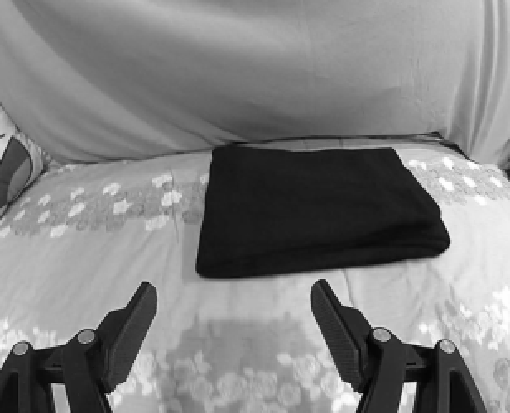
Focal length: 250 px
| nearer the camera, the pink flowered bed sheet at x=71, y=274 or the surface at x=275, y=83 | The pink flowered bed sheet at x=71, y=274 |
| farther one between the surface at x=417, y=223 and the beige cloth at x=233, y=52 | The beige cloth at x=233, y=52 |
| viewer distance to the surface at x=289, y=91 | 33.8 cm |
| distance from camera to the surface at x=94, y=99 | 34.8 cm |
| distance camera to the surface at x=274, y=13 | 24.6 cm |
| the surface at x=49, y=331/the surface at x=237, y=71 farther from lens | The surface at x=237, y=71 |
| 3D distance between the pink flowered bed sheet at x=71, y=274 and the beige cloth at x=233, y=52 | 36.4 cm |
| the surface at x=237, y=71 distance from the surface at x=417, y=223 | 29.6 cm |
